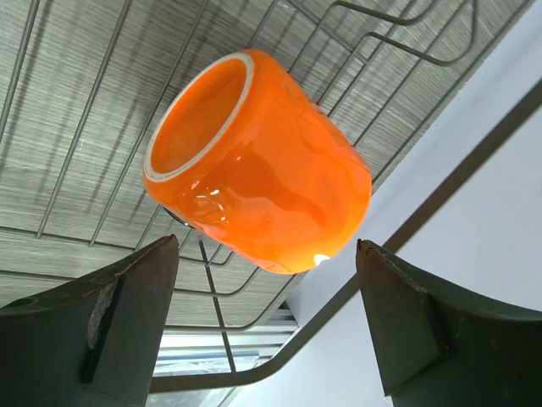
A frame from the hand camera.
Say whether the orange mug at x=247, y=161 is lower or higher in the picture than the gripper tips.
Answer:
Higher.
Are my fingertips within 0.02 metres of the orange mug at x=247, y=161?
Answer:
No.
